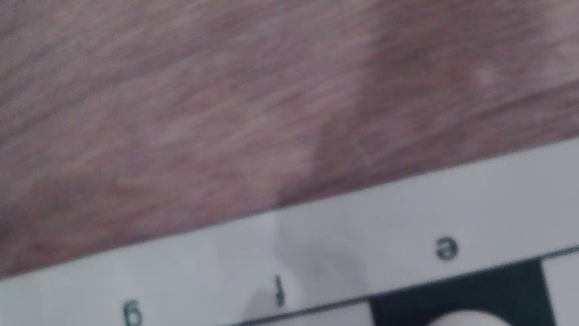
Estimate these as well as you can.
What is the direct line distance between the point at column 467, row 100 and the point at column 45, row 62, in mm? Roughly is fine. Answer: 116 millimetres.
Of the two, the point at column 467, row 100 and the point at column 45, row 62, which is closest to the camera? Answer: The point at column 467, row 100.
From the viewpoint of this shot, is the point at column 561, row 223 under 80 millimetres away? Yes or no? Answer: No.
